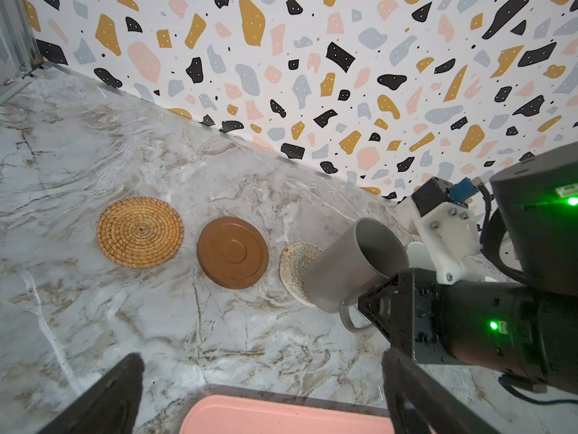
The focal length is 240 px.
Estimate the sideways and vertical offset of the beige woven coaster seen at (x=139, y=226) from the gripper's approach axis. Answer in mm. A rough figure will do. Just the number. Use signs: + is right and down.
-164, 60
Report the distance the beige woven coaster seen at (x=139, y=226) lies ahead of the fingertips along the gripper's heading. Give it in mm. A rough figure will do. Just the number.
241
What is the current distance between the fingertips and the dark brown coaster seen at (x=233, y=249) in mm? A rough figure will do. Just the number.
279
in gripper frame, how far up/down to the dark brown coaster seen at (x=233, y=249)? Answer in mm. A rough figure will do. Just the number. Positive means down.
104
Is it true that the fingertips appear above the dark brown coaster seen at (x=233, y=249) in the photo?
no
